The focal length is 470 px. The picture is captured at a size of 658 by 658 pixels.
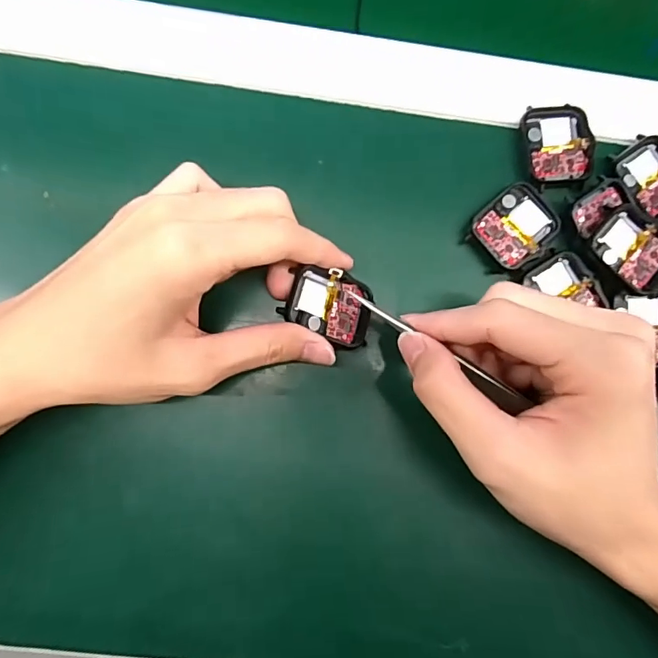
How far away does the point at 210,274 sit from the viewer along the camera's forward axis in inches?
7.36

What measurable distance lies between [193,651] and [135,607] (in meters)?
0.037

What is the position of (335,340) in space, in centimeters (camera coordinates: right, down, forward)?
(0.3, 0.6, 23.4)

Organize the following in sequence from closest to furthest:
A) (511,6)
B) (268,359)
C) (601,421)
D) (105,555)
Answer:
1. (601,421)
2. (268,359)
3. (105,555)
4. (511,6)

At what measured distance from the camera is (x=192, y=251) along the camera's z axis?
0.583 feet

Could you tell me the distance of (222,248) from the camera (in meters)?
0.185

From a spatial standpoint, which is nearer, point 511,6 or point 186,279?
point 186,279

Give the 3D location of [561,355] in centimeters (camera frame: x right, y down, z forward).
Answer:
(8.7, 1.0, 17.5)

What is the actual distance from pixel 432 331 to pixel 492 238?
0.243ft

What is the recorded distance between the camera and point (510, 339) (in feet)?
0.610

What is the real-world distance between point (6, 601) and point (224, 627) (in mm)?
106

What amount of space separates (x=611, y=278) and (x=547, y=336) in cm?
9.7

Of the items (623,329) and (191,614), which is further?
(191,614)

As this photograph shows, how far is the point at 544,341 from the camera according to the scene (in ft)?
0.584

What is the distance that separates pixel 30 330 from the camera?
0.617 ft

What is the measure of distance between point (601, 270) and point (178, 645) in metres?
0.290

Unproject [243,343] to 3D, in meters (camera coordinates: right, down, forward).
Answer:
(-0.039, 0.007, 0.210)

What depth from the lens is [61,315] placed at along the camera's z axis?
188 millimetres

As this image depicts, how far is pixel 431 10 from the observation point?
55.48 inches

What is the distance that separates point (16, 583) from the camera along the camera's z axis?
23.2cm

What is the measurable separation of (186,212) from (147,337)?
0.174ft

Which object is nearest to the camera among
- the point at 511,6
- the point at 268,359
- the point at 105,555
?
the point at 268,359

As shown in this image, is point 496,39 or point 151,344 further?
point 496,39
